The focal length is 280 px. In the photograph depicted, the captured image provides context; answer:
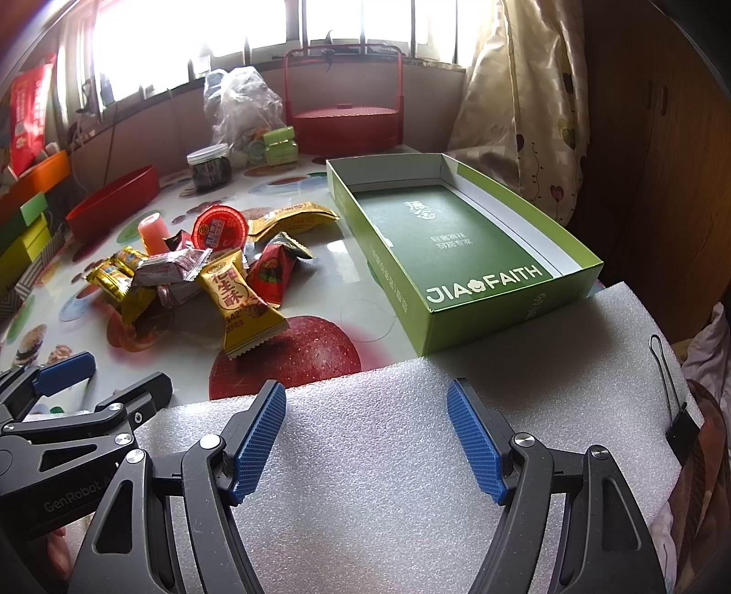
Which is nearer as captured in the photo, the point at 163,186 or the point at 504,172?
the point at 163,186

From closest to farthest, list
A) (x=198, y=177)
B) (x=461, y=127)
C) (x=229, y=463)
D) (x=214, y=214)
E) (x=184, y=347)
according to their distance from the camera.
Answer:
1. (x=229, y=463)
2. (x=184, y=347)
3. (x=214, y=214)
4. (x=198, y=177)
5. (x=461, y=127)

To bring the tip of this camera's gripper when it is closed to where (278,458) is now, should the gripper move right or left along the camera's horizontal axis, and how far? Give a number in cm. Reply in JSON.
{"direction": "left", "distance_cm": 3.7}

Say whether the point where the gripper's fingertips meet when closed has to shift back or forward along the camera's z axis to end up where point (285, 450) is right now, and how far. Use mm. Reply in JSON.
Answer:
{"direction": "back", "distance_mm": 25}

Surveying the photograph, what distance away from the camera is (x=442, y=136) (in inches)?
26.19

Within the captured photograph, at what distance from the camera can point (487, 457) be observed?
0.227 feet

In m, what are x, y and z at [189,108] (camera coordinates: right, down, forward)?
(-0.411, -0.473, 0.431)

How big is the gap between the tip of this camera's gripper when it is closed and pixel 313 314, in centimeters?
5.9

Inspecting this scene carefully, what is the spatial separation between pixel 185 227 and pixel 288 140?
8.61 inches

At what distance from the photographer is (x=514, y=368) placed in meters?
0.13

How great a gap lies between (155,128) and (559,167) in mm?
964

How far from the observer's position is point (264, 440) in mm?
86

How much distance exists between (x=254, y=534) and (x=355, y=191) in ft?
1.01

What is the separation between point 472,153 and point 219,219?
0.61m

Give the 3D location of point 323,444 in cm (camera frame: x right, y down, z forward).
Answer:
(-1.7, 5.6, 10.7)

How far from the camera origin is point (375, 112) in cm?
41.6

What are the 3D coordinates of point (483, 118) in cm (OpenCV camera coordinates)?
(31.9, -51.9, 57.6)

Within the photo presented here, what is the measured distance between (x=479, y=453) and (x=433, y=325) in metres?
0.06

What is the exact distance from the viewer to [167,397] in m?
0.12

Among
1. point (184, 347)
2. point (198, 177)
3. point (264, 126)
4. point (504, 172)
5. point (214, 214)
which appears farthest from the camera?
point (504, 172)

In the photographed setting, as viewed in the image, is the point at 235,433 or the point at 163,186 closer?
the point at 235,433

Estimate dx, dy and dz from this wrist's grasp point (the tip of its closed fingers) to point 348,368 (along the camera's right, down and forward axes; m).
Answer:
(-0.009, -0.007, 0.010)

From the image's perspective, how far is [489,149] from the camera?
549mm

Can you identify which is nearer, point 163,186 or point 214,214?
point 214,214

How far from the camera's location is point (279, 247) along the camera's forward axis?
0.582ft

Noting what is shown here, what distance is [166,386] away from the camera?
12.0cm
